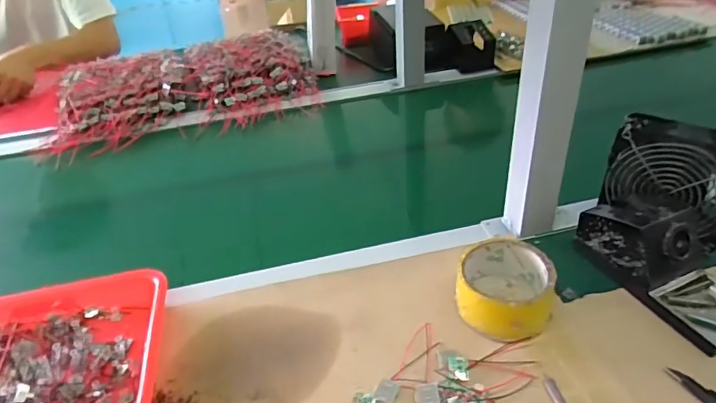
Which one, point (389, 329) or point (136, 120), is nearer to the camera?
point (389, 329)

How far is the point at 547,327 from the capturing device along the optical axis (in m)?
0.460

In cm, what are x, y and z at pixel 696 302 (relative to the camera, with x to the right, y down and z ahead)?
(31.3, 9.3, 46.2)

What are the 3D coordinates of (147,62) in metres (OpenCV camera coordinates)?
(-0.417, -0.274, 0.988)

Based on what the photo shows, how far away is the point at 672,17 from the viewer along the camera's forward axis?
106.6 centimetres

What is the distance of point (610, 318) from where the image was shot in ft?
1.528

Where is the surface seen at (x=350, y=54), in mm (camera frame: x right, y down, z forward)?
(-17, -337, 1147)

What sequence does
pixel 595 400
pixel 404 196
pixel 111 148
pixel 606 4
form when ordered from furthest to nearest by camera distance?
1. pixel 606 4
2. pixel 404 196
3. pixel 111 148
4. pixel 595 400

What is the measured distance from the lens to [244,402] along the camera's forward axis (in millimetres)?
420

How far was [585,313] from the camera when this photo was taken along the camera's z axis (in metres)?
0.472

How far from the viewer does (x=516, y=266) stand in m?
0.506

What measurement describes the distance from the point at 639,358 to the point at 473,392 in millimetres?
148

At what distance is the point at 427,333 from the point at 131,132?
25.08 inches

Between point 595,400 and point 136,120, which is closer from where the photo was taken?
point 595,400

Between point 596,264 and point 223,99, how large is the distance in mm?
664

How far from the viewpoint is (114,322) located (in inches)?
19.84

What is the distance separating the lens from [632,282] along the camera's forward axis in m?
0.492

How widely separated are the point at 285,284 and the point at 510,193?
0.271m

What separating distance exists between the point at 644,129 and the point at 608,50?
0.587 metres

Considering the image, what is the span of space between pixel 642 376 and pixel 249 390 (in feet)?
1.079

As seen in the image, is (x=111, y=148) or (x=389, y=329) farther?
(x=111, y=148)

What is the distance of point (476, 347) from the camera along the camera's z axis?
17.60 inches

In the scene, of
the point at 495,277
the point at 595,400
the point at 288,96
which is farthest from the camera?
the point at 288,96
